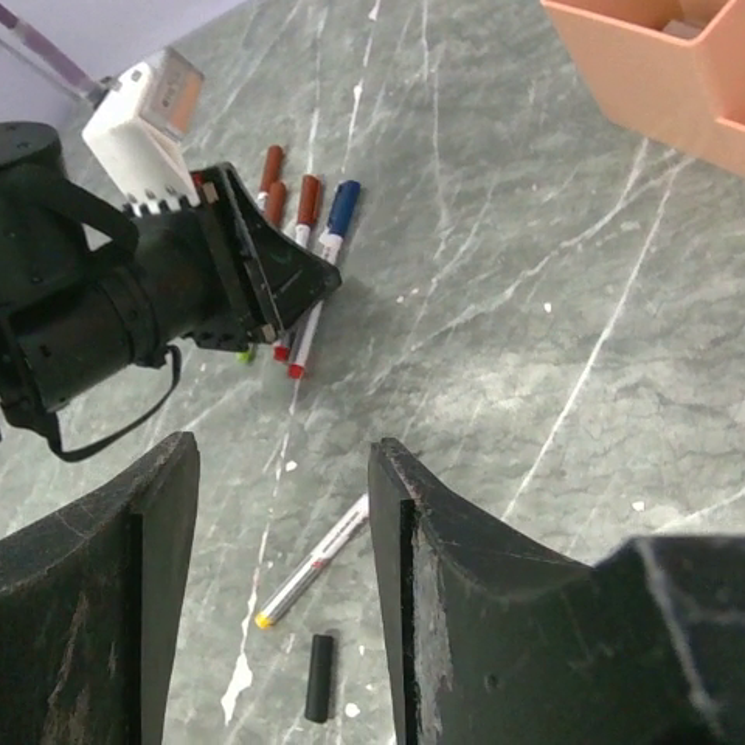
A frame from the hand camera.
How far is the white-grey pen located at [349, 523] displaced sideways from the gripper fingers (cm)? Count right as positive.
2.7

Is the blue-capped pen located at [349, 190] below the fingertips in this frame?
no

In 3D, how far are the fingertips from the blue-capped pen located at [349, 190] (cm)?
33.7

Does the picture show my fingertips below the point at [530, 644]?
no

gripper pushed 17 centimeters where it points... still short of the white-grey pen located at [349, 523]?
no

